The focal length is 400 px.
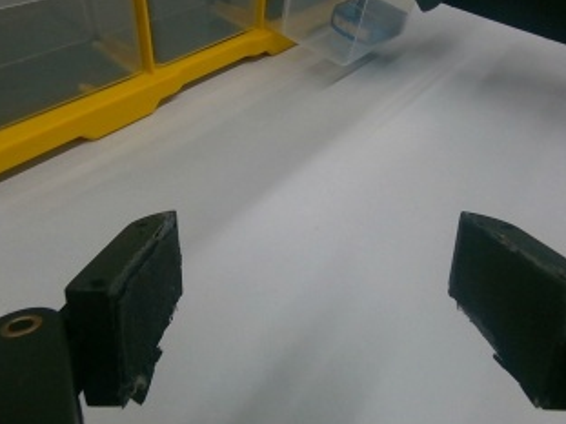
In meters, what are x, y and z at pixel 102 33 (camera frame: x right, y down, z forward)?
(-0.113, -0.112, 0.245)

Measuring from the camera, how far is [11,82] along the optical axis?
0.218 m

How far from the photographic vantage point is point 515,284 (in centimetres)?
8.0

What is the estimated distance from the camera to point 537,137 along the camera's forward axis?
0.340 m

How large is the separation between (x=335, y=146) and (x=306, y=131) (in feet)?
0.086

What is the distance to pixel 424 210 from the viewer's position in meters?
0.264

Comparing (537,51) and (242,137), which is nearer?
(242,137)

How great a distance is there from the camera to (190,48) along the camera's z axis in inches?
12.20

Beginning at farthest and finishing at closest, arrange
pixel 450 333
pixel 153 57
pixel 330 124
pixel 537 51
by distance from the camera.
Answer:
pixel 537 51 → pixel 330 124 → pixel 153 57 → pixel 450 333

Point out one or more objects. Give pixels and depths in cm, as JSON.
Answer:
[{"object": "drawer", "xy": [346, 24], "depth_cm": 32.4}]

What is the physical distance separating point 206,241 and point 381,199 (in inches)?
4.69

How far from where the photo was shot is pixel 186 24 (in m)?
0.294

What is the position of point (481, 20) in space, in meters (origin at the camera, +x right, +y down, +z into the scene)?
(0.259, -0.250, 0.512)

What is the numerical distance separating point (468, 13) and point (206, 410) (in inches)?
22.62

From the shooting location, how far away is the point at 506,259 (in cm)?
8.2

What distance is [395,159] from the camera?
0.295m

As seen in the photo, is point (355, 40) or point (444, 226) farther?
point (355, 40)

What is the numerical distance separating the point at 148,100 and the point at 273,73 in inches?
4.85
